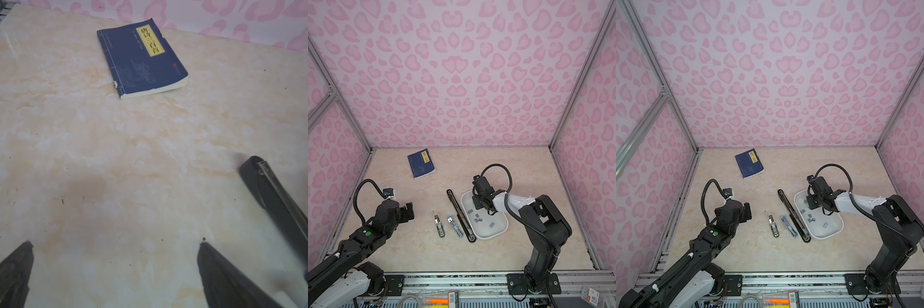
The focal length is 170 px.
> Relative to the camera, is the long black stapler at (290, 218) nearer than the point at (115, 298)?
no
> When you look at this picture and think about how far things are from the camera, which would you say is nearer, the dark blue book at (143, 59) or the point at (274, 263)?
point at (274, 263)
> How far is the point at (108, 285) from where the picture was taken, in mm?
180
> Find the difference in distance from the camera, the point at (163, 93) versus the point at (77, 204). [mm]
131
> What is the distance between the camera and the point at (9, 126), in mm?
219
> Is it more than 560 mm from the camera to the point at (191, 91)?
no
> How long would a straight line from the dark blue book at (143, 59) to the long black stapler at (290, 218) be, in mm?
322
